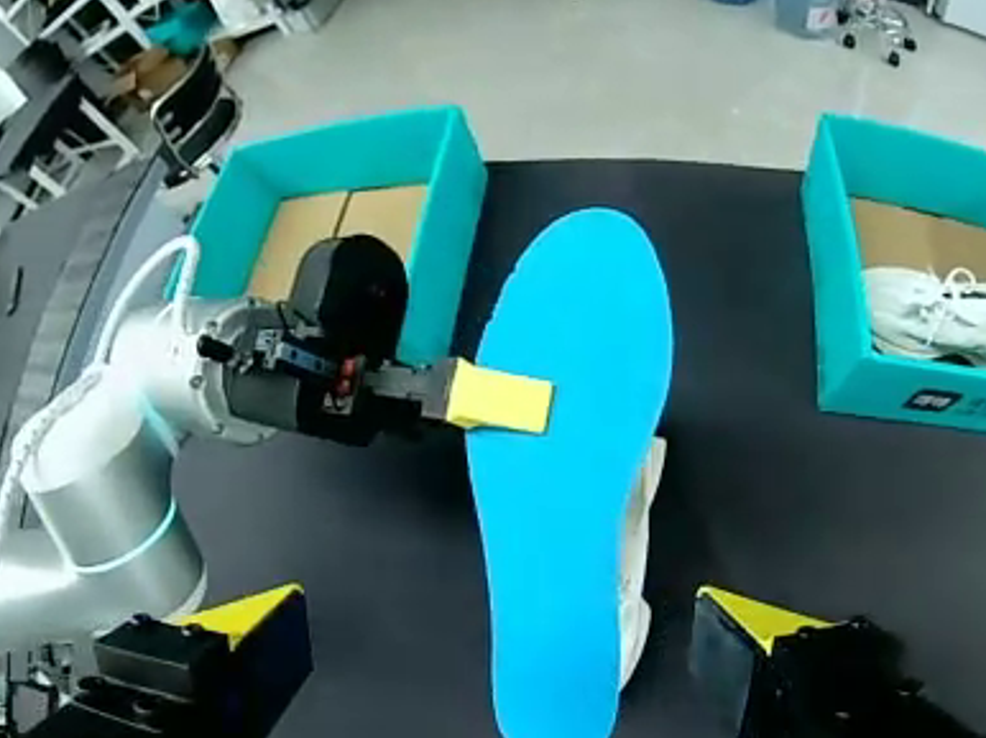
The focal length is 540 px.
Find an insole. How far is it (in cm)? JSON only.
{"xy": [558, 463], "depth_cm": 22.0}
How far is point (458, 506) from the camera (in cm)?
55.6
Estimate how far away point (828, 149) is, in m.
0.436
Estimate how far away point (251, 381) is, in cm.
26.5
